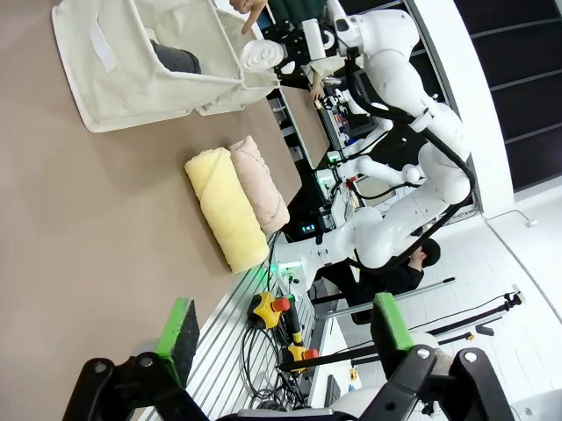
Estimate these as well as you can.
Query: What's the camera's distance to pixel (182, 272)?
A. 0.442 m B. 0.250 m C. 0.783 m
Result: A.
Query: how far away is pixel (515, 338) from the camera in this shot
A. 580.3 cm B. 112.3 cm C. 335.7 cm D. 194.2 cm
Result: D.
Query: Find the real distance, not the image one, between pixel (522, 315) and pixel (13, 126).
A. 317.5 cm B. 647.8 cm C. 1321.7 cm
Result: A.
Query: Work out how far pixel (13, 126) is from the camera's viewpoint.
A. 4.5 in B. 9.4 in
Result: B.
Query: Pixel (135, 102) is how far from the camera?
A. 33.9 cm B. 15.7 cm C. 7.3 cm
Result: A.
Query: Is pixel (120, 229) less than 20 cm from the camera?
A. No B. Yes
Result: A.
